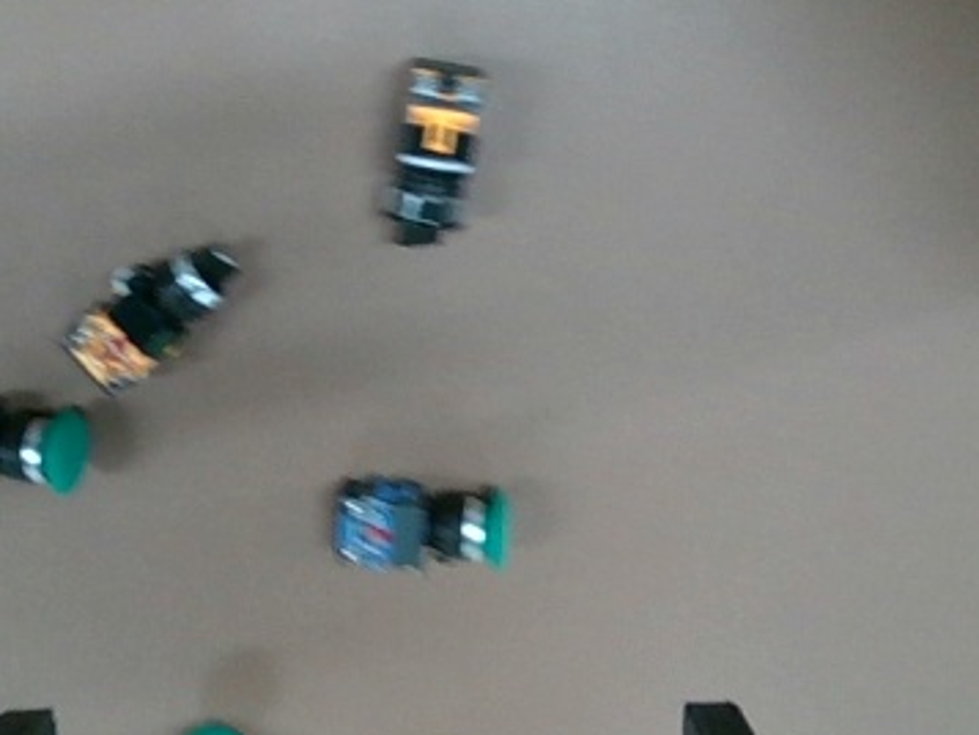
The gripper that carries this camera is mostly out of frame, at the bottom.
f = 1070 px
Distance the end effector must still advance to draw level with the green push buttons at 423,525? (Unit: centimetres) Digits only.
32.1
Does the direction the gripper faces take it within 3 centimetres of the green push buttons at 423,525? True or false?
False
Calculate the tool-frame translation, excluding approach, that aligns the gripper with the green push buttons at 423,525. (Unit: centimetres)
0.5 right, then 6.5 down
